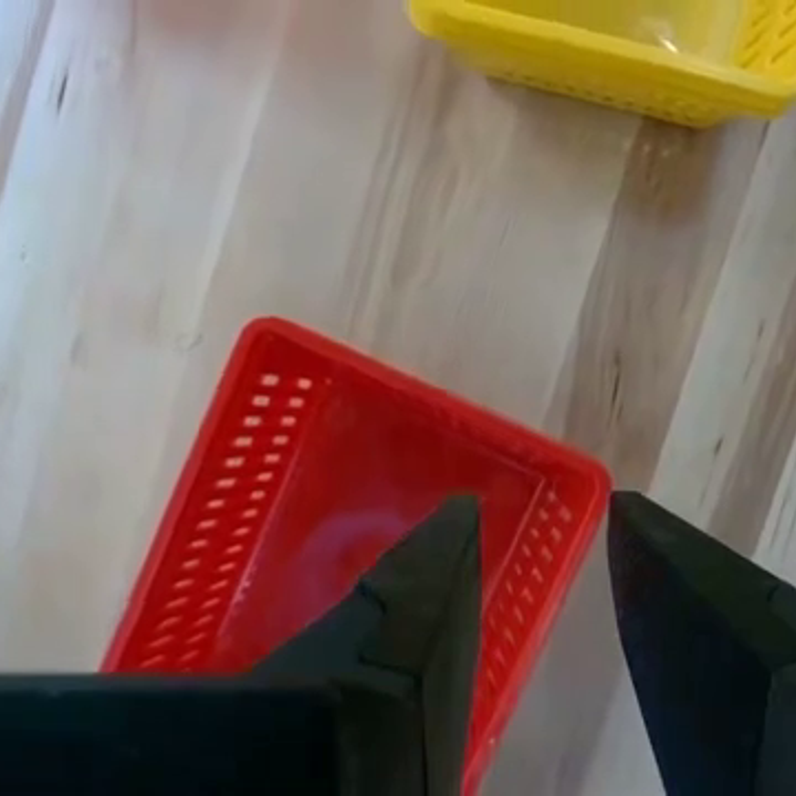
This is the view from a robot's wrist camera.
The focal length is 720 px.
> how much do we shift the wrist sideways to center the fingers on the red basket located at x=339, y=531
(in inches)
2.6 left
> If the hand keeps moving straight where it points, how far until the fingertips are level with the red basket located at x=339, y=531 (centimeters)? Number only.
13.5
